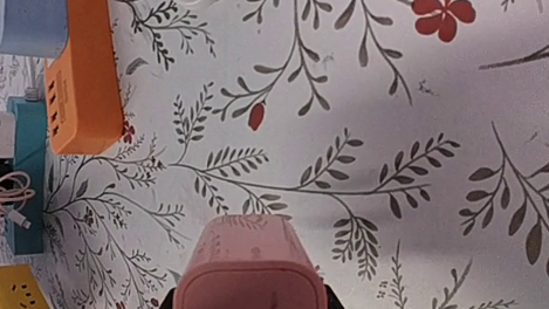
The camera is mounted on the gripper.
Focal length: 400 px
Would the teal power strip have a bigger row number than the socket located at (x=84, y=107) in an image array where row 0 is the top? Yes.
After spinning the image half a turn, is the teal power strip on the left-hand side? No.
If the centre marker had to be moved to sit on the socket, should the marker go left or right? Left.
